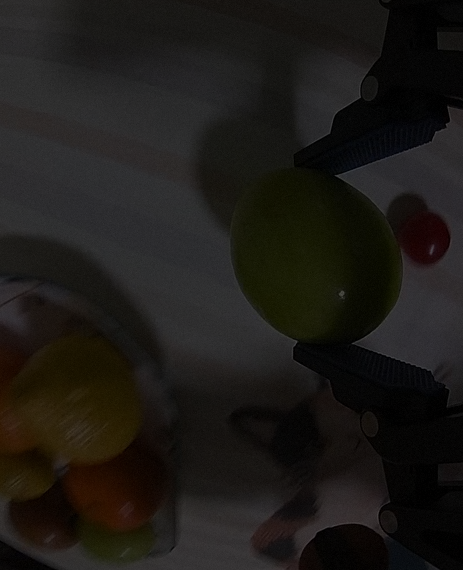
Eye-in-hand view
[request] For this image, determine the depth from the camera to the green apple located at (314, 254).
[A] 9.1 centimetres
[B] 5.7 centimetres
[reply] A
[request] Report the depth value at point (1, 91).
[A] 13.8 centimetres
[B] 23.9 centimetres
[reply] A
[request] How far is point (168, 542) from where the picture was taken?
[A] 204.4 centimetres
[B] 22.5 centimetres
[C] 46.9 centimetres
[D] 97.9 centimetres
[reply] B
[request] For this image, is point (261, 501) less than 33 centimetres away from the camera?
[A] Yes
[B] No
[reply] A
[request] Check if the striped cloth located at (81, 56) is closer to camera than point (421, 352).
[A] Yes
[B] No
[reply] A
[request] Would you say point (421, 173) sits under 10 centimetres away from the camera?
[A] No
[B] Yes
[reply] A
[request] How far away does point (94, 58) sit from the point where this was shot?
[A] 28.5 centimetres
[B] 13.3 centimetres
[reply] B
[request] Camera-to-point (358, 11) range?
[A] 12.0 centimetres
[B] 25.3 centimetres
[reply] A
